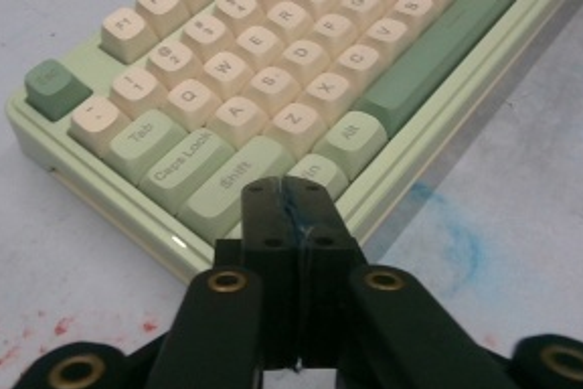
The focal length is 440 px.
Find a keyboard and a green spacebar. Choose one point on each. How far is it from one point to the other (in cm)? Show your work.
Keyboard: at (223, 94), depth ≈ 16.4 cm
Green spacebar: at (397, 94), depth ≈ 15.5 cm
Gap in the image plane ≈ 6.2 cm
Depth gap = 16.4 − 15.5 = 0.9 cm
Distance = √(gap in the image plane² + depth gap²) = √(6.2² + 0.9²) = 6.3 cm
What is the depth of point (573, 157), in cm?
16.8
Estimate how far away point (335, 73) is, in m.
0.161
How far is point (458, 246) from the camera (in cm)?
15.5
